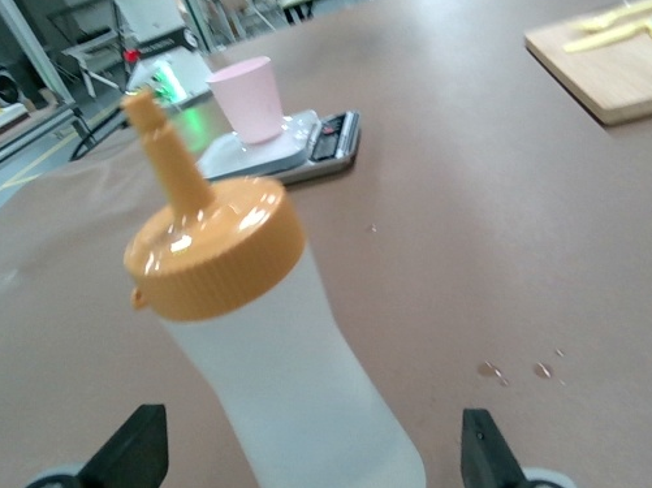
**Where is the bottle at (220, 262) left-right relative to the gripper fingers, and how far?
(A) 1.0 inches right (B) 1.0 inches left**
B

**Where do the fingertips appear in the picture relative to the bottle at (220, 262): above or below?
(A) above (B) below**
B

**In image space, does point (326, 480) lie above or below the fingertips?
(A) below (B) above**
A

